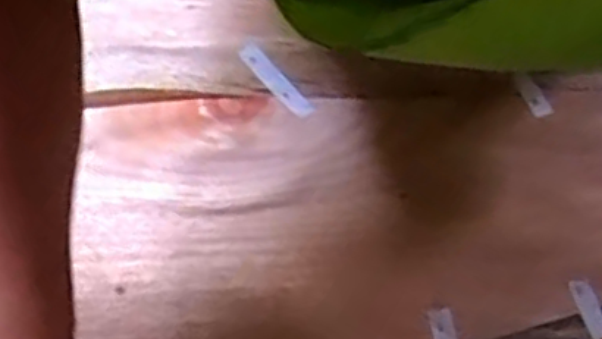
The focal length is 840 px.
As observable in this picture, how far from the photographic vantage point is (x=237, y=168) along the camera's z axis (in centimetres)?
53.2

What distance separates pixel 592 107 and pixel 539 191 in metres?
0.08

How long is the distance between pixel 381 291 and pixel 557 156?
152 mm

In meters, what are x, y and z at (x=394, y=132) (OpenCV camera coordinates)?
(0.060, -0.023, 0.556)

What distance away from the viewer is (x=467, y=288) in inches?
20.32

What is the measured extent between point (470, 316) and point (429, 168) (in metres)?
0.10

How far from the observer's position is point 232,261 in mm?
508

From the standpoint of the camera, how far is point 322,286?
51.0 centimetres

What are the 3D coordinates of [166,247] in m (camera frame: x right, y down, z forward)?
(-0.081, 0.047, 0.506)

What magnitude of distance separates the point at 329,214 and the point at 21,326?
0.758ft

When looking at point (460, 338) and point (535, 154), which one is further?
point (535, 154)

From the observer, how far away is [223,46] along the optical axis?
576 mm

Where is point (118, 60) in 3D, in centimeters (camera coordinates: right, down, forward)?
(-12.0, -7.1, 55.0)

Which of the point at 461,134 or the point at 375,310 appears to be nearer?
the point at 375,310

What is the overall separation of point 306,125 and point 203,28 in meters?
0.10

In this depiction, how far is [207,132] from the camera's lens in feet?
1.77

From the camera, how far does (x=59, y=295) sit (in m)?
0.37

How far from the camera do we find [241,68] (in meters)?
0.56

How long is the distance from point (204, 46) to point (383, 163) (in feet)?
0.48

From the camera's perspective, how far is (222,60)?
56.7 centimetres
